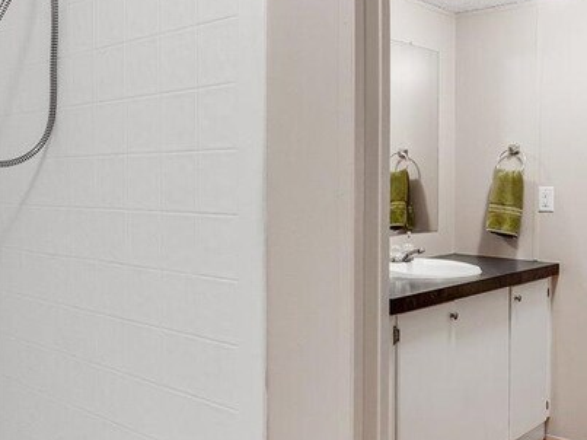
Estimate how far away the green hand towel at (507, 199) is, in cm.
327.9
